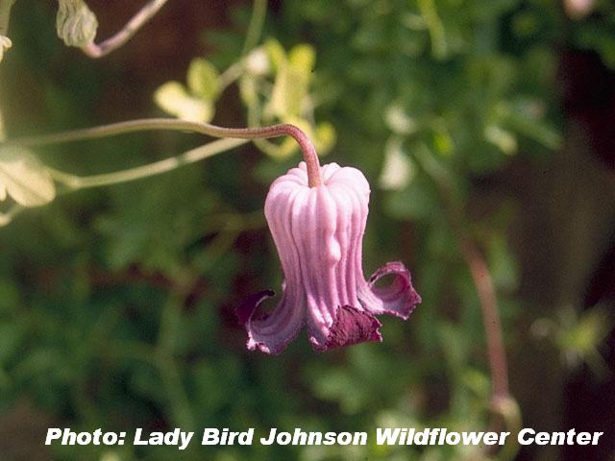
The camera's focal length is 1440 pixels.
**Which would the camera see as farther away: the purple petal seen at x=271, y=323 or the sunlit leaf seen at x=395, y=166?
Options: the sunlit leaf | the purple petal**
the sunlit leaf

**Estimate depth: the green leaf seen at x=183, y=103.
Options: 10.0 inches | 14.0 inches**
10.0 inches

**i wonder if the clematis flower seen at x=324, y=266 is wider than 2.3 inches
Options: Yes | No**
No

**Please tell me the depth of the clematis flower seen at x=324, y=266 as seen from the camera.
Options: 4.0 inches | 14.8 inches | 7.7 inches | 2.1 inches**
7.7 inches

